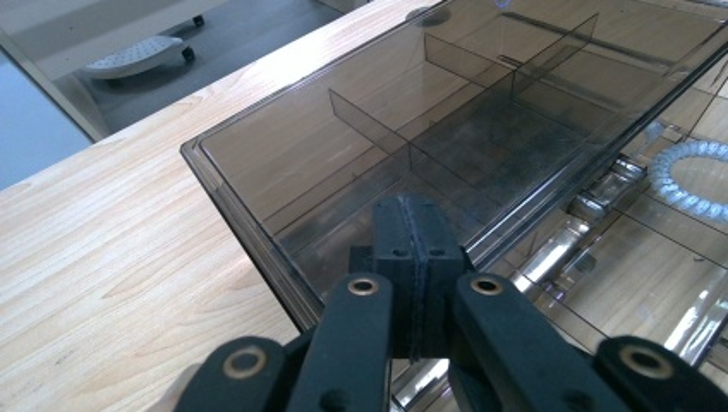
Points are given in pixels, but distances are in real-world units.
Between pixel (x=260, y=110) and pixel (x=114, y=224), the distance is 19 centimeters.
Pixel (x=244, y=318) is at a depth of 22 centimeters.
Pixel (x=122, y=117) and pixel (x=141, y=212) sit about 138 centimeters from each other.
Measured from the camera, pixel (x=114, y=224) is 28 centimeters away.
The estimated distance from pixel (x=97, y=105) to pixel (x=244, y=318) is 166 centimeters.
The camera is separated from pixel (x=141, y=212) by 29 centimeters.
